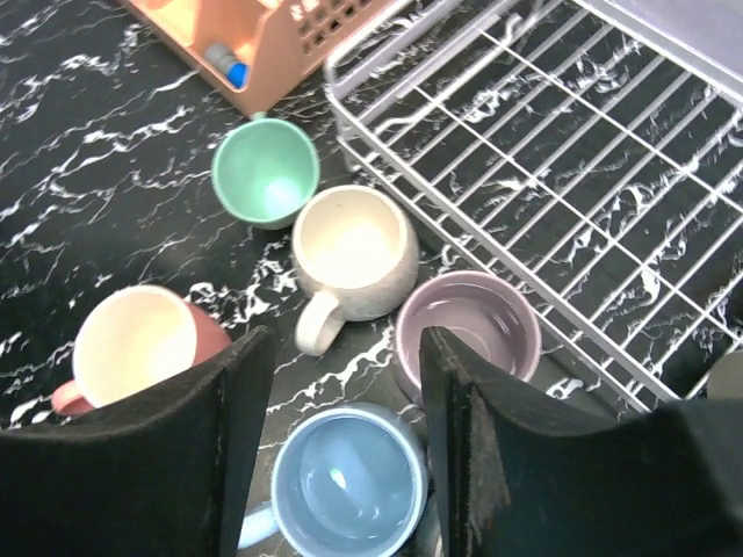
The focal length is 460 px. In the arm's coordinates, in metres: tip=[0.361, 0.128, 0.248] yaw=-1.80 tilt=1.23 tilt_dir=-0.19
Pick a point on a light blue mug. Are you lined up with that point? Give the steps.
Light blue mug: at (350, 480)
Going straight down, the gripper lands at: (383, 400)
Error right in the image: about -0.022 m
Error up in the image: about -0.056 m
Image right, in the arm's axes = (cos(yaw), sin(yaw)) = (cos(-1.80), sin(-1.80)) = (-0.227, -0.974)
Image up, in the arm's axes = (-sin(yaw), cos(yaw)) = (0.974, -0.227)
Move = error right * image right + error up * image up = -0.022 * (-0.227, -0.974) + (-0.056) * (0.974, -0.227) = (-0.050, 0.034) m
New position = tip + move = (0.361, 0.128) + (-0.050, 0.034) = (0.311, 0.162) m
Distance to move = sqrt((-0.050)^2 + 0.034^2) = 0.060 m
Lined up (within 0.02 m)? 0.060 >= 0.02, so no
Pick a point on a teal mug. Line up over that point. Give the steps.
Teal mug: at (267, 161)
Going straight down, the gripper lands at: (383, 400)
Error right in the image: about -0.100 m
Error up in the image: about 0.207 m
Image right, in the arm's axes = (cos(yaw), sin(yaw)) = (cos(-1.80), sin(-1.80)) = (-0.227, -0.974)
Image up, in the arm's axes = (-sin(yaw), cos(yaw)) = (0.974, -0.227)
Move = error right * image right + error up * image up = -0.100 * (-0.227, -0.974) + 0.207 * (0.974, -0.227) = (0.224, 0.050) m
New position = tip + move = (0.361, 0.128) + (0.224, 0.050) = (0.585, 0.178) m
Distance to move = sqrt(0.224^2 + 0.050^2) = 0.230 m
Lined up already (within 0.02 m)? 0.230 >= 0.02, so no
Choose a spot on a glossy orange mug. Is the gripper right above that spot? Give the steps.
Glossy orange mug: at (143, 335)
Going straight down, the gripper lands at: (383, 400)
Error right in the image: about -0.166 m
Error up in the image: about 0.040 m
Image right, in the arm's axes = (cos(yaw), sin(yaw)) = (cos(-1.80), sin(-1.80)) = (-0.227, -0.974)
Image up, in the arm's axes = (-sin(yaw), cos(yaw)) = (0.974, -0.227)
Move = error right * image right + error up * image up = -0.166 * (-0.227, -0.974) + 0.040 * (0.974, -0.227) = (0.077, 0.153) m
New position = tip + move = (0.361, 0.128) + (0.077, 0.153) = (0.438, 0.281) m
Distance to move = sqrt(0.077^2 + 0.153^2) = 0.171 m
Lined up (within 0.02 m)? 0.171 >= 0.02, so no
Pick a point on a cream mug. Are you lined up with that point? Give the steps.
Cream mug: at (354, 243)
Going straight down, the gripper lands at: (383, 400)
Error right in the image: about -0.018 m
Error up in the image: about 0.114 m
Image right, in the arm's axes = (cos(yaw), sin(yaw)) = (cos(-1.80), sin(-1.80)) = (-0.227, -0.974)
Image up, in the arm's axes = (-sin(yaw), cos(yaw)) = (0.974, -0.227)
Move = error right * image right + error up * image up = -0.018 * (-0.227, -0.974) + 0.114 * (0.974, -0.227) = (0.115, -0.008) m
New position = tip + move = (0.361, 0.128) + (0.115, -0.008) = (0.476, 0.120) m
Distance to move = sqrt(0.115^2 + (-0.008)^2) = 0.115 m
Lined up (within 0.02 m)? 0.115 >= 0.02, so no
